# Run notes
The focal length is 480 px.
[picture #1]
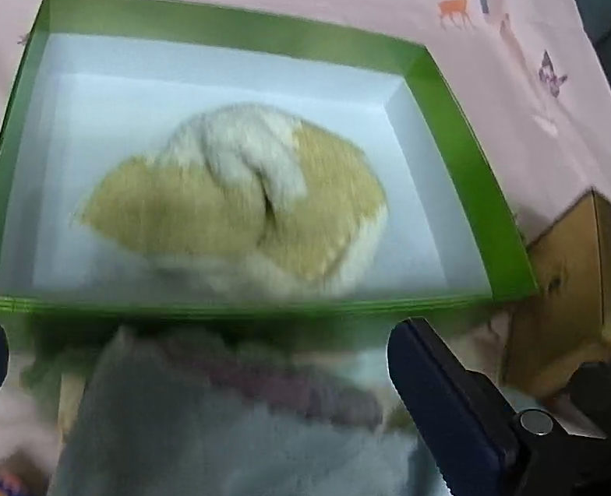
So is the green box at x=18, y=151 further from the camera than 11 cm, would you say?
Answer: Yep
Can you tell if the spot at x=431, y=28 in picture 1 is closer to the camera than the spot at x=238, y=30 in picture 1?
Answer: Nope
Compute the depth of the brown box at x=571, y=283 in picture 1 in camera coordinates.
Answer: About 27.0 cm
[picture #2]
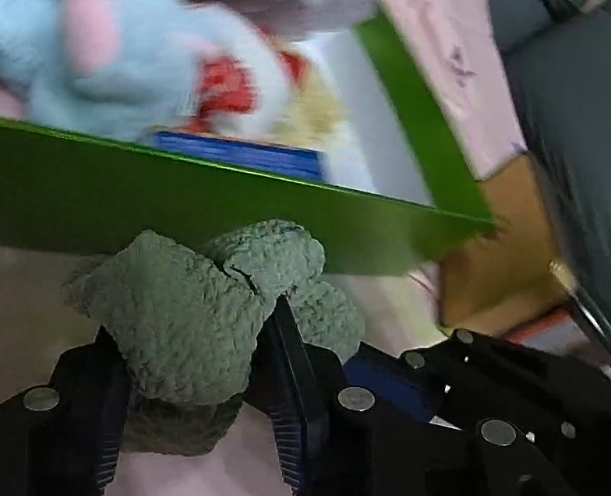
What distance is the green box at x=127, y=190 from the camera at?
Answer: About 13.2 cm
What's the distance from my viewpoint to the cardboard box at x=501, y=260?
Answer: About 28.7 cm
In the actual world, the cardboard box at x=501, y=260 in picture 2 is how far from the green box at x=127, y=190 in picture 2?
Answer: About 23.6 cm
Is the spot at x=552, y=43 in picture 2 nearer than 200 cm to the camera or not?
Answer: Yep
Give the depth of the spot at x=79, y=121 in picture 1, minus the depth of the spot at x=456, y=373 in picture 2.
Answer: 11.9 cm
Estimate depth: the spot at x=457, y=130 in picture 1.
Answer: About 30.3 cm
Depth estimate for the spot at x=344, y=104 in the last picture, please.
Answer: About 34.5 cm
